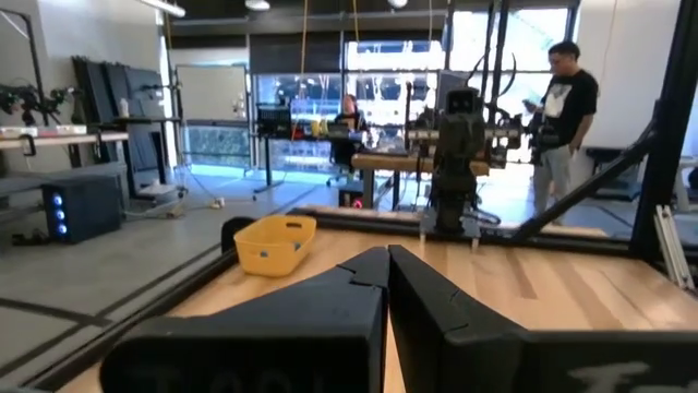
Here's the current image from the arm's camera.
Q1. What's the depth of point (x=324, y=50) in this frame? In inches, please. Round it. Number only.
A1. 187

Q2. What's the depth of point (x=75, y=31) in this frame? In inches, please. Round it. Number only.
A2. 157

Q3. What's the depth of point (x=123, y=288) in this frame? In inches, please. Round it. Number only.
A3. 85

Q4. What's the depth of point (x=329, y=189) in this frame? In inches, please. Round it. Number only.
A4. 187

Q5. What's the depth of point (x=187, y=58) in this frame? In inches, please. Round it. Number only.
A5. 205

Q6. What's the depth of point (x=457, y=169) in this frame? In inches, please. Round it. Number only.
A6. 27

